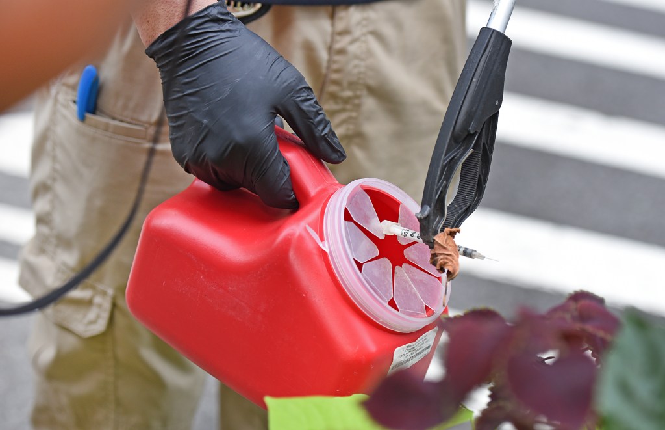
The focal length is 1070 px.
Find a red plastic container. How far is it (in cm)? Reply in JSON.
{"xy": [289, 283], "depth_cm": 80.3}
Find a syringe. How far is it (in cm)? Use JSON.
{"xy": [417, 237], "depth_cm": 82.2}
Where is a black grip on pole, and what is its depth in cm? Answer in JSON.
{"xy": [465, 137], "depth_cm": 77.3}
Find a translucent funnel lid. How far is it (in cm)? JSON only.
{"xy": [382, 255], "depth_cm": 86.0}
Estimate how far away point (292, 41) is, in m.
1.01
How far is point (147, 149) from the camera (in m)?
1.03
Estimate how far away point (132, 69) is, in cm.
102.1
